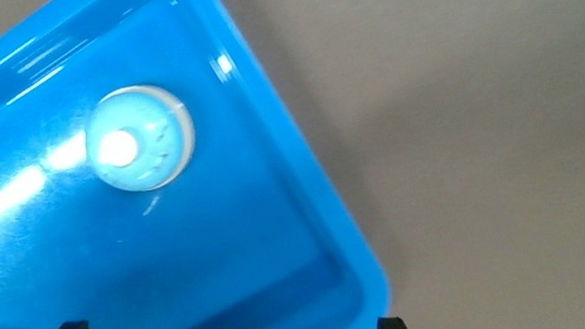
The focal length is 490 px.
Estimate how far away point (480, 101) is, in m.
0.291
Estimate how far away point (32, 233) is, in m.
0.325
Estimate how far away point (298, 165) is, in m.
0.275
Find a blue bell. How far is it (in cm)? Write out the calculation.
Location: (141, 139)
Edges: (86, 138), (194, 138)
Apparent span = 194 - 86 = 108 px
True span ≈ 6.2 cm
Distance = focal length × true span / apparent span = 490 × 6.2 / 108 = 28.1 cm
